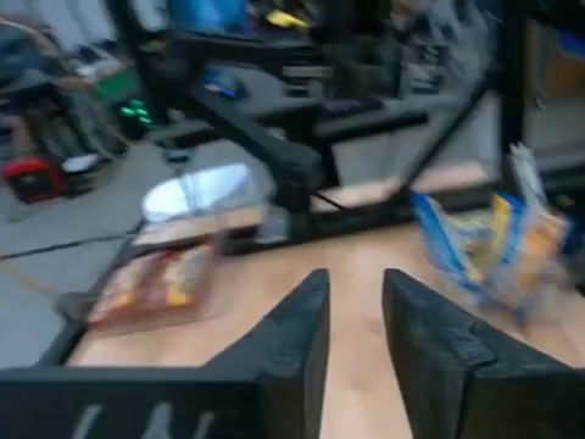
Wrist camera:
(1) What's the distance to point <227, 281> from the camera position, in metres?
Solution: 0.672 m.
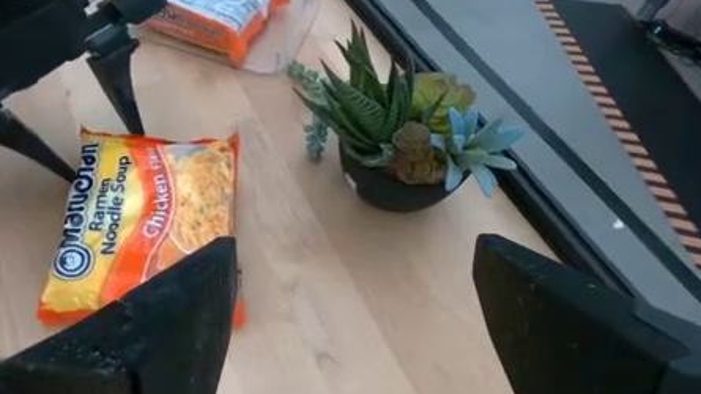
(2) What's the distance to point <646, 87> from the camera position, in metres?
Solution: 2.143 m.
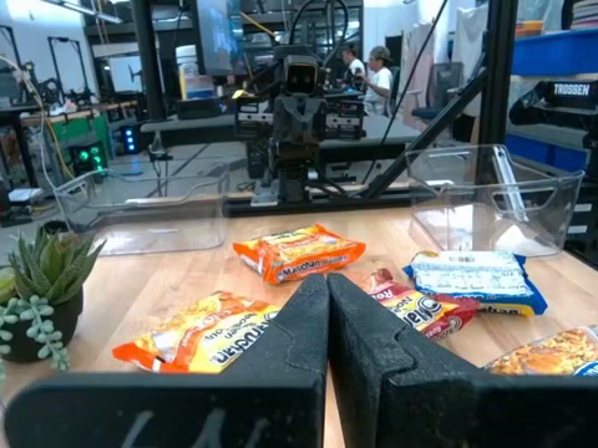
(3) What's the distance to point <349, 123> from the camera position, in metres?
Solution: 0.600 m.
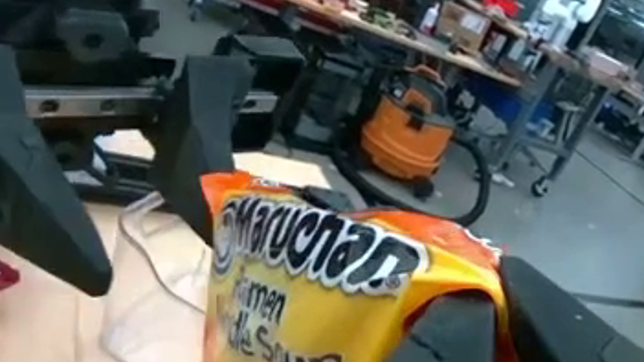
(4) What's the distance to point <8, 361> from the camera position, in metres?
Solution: 0.432 m.
